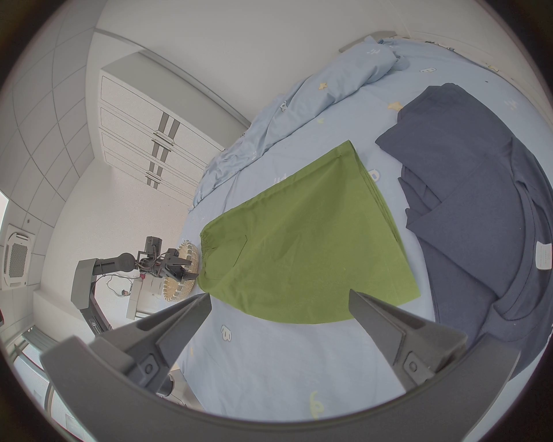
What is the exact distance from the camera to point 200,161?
1.41 meters

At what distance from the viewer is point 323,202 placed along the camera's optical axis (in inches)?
9.50

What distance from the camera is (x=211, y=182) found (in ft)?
2.92

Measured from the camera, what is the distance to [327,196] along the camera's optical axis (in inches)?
9.48

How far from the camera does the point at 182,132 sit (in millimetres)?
1086

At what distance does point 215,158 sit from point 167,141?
57.0 centimetres

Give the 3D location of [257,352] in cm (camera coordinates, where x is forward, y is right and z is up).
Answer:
(21.3, -3.2, -23.4)

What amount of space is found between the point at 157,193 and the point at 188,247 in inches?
89.89

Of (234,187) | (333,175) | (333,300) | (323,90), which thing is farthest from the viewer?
(234,187)

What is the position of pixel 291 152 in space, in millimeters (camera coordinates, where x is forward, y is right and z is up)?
(424, 48, 209)

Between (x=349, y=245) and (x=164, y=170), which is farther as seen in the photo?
(x=164, y=170)

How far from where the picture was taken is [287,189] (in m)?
0.31

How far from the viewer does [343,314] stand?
0.15m

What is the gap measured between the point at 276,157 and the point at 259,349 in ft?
1.68

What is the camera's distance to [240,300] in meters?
0.25

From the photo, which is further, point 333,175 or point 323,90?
point 323,90

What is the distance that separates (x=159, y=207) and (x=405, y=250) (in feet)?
10.60

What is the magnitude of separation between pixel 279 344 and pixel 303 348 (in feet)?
0.14

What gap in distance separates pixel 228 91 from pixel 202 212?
1272 millimetres

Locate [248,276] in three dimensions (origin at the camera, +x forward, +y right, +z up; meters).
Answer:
(0.253, -0.048, -0.097)

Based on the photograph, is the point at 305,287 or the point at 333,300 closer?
the point at 333,300

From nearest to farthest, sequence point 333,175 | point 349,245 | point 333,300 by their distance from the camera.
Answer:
point 333,300
point 349,245
point 333,175

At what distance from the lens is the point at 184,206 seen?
7.640 ft
